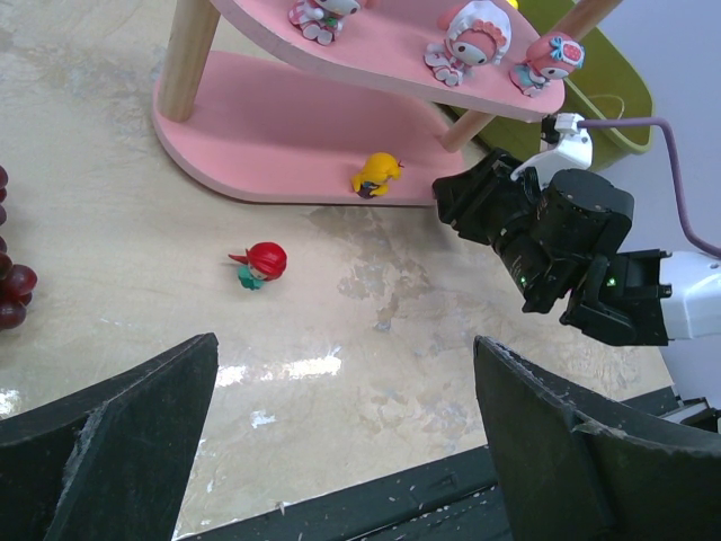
Only counting the approach direction, the small red toy located at (264, 264) is forward of the fingertip plane by 6.8 in.
The small yellow toy located at (381, 168) lies to the gripper's right.
To grasp the small red toy located at (264, 264), the jaws have to slide left.
The sideways correction needed to align the end effector with the wooden post located at (188, 19) is 4.7 in to the left.
The small yellow toy located at (381, 168) lies ahead of the gripper tips, along the gripper axis, by 11.7 in.
As far as I can tell, the wooden post located at (188, 19) is 12.3 in from the camera.
